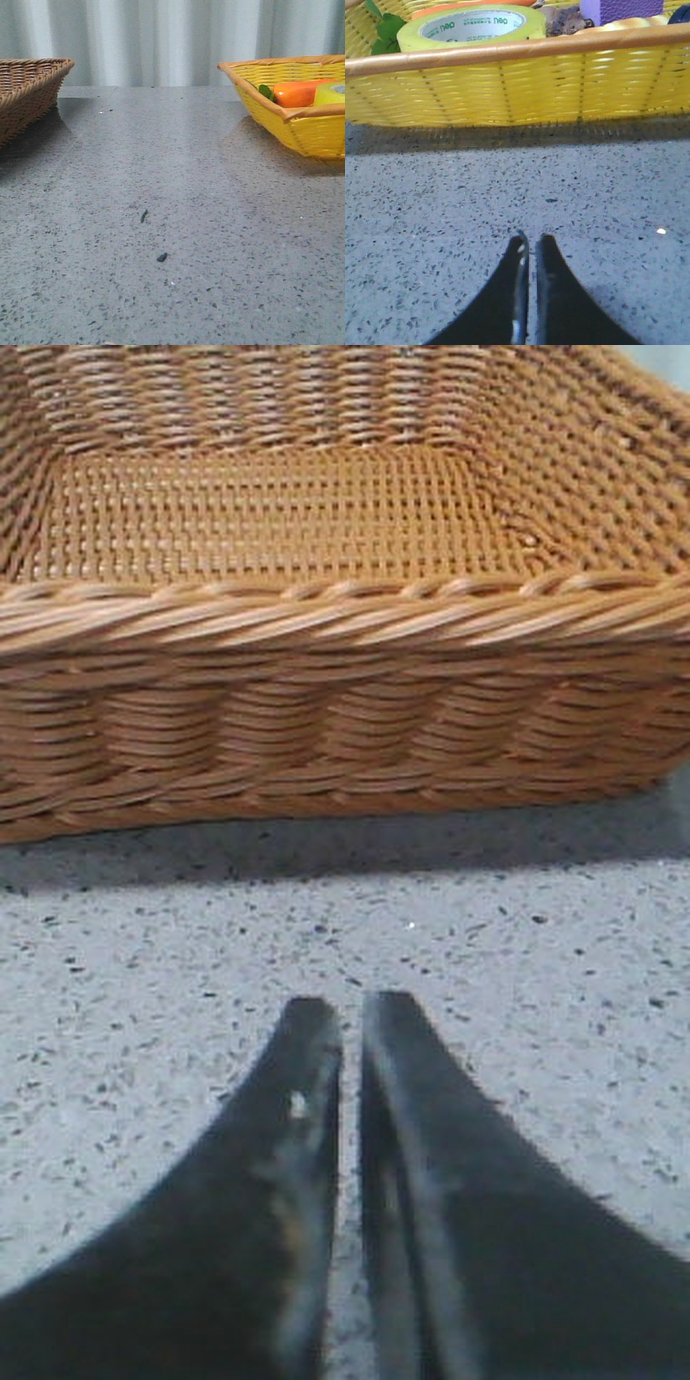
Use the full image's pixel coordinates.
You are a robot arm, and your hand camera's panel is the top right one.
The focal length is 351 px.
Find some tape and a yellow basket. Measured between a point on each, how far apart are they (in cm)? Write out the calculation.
Tape: pixel (471, 27), depth ≈ 31.1 cm
Yellow basket: pixel (511, 86), depth ≈ 20.9 cm
Offset across the image ≈ 8.5 cm
Depth offset = 31.1 - 20.9 = 10.2 cm
Straight-line distance = sqrt(offset across the image^2 + depth offset^2) = sqrt(8.5^2 + 10.2^2) = 13.3 cm
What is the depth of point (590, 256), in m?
0.164
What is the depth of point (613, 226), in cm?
17.7
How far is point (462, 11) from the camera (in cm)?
30.5
